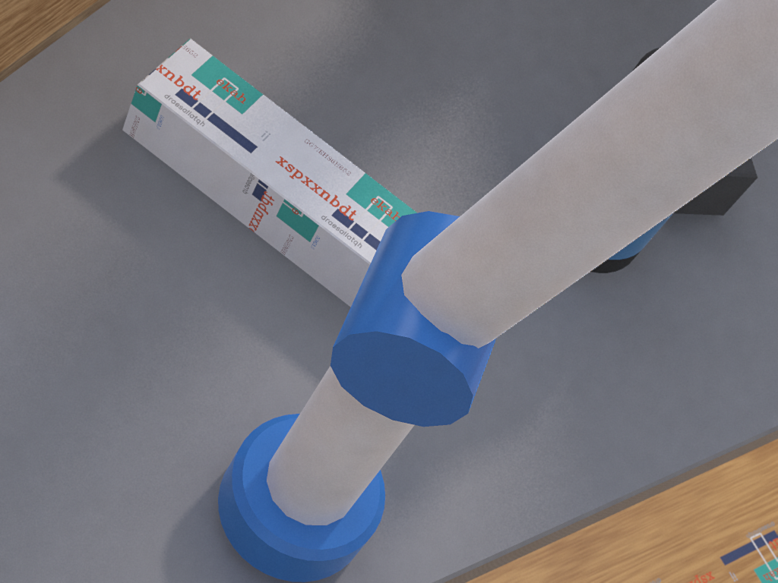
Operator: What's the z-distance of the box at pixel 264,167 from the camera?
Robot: 82.9 cm.
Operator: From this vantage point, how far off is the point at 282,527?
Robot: 73.9 cm.
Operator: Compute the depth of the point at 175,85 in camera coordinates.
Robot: 83.8 cm.
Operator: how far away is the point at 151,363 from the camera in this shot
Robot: 79.9 cm.
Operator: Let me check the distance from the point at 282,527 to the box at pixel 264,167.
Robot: 19.3 cm.
